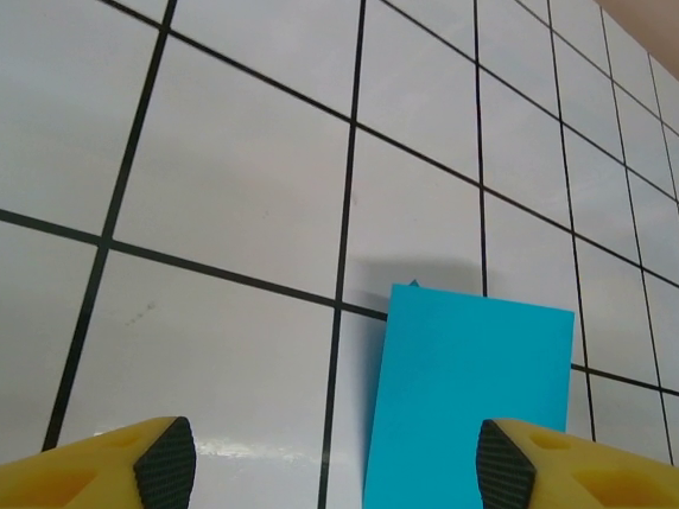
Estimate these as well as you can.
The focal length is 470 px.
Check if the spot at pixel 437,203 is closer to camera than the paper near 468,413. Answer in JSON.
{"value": false}
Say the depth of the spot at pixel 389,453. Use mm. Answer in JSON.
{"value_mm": 196}
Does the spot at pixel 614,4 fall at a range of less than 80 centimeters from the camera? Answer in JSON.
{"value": true}
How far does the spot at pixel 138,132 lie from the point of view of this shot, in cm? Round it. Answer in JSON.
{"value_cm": 18}
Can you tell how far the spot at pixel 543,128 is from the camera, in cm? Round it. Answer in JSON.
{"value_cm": 37}
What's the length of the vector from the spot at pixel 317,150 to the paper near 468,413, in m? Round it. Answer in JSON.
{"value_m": 0.14}
